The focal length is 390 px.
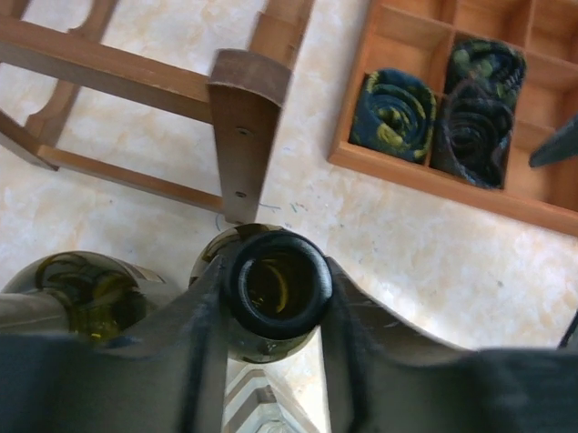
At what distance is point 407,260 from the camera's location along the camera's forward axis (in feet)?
1.367

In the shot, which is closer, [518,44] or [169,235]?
[169,235]

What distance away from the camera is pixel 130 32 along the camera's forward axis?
0.425 metres

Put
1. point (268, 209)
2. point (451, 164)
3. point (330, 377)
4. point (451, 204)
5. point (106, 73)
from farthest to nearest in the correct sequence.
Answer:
point (451, 204) → point (268, 209) → point (451, 164) → point (106, 73) → point (330, 377)

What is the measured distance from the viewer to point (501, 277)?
1.403ft

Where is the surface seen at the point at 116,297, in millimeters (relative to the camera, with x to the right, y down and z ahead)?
(-85, 40, 190)

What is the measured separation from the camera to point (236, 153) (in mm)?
200

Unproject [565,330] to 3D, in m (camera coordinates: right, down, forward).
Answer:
(0.296, 0.122, 0.425)

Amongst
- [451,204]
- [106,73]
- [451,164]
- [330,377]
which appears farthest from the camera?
[451,204]

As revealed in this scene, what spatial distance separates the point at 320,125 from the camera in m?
0.434

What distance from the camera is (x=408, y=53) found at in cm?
46.4

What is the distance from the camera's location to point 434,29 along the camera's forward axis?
43.2cm

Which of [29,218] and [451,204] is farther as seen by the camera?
[451,204]

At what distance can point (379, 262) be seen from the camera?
0.412m

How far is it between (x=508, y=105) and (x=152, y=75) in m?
0.366

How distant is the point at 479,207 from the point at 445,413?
435 millimetres

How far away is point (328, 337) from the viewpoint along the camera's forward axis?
0.115 metres

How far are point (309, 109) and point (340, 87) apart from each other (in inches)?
1.86

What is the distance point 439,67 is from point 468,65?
0.037 m

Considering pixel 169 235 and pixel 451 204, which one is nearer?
pixel 169 235

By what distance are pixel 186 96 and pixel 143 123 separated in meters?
0.277

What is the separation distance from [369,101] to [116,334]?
29.6 cm

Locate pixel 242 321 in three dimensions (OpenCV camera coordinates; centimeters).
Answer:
(-1.3, 2.8, 10.6)
